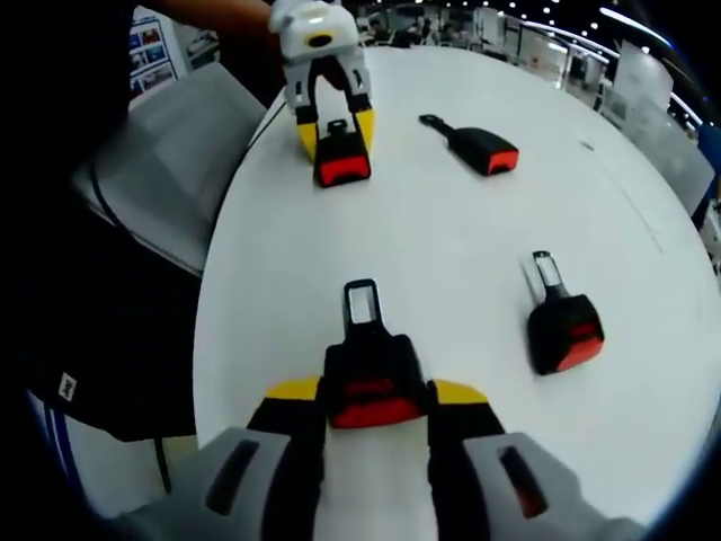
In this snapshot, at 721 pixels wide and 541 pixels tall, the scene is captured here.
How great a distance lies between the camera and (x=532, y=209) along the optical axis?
0.596 ft

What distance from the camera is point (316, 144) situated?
221 mm

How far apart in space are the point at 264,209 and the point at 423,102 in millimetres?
326

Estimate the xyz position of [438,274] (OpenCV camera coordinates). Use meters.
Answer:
(0.048, -0.001, 0.159)

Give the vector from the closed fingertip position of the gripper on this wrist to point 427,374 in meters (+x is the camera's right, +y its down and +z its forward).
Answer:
(0.030, -0.004, 0.002)

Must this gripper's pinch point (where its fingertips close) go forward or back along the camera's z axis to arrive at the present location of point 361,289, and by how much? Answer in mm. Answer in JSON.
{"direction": "forward", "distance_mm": 35}

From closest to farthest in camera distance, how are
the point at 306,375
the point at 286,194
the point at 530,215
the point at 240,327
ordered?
the point at 306,375 → the point at 240,327 → the point at 530,215 → the point at 286,194

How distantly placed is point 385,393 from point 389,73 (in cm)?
70.7

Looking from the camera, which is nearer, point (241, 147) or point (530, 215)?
point (530, 215)

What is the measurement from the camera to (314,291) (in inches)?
6.43

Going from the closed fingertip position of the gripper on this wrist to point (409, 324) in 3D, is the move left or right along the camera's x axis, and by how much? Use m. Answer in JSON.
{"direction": "right", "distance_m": 0.021}

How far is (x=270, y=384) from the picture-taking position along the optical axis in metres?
0.13

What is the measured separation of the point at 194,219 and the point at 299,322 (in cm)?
19.2

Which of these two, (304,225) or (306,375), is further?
(304,225)

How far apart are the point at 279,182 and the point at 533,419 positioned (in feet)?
1.02

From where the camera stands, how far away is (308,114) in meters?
0.20

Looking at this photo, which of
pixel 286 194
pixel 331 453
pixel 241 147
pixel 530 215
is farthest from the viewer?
pixel 241 147

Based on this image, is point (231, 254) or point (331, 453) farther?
point (231, 254)

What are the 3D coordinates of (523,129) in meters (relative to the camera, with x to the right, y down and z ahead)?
(0.250, -0.238, 0.269)

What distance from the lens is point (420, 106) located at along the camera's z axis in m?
0.31

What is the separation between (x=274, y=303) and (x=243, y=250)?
6.8cm

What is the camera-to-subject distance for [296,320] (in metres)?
0.15

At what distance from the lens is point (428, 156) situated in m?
0.23

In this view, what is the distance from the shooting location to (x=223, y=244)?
200 millimetres

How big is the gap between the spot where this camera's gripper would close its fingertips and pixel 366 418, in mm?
27

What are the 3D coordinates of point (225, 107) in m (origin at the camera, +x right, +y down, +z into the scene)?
(-0.288, -0.338, 0.321)

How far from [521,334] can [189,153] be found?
0.47m
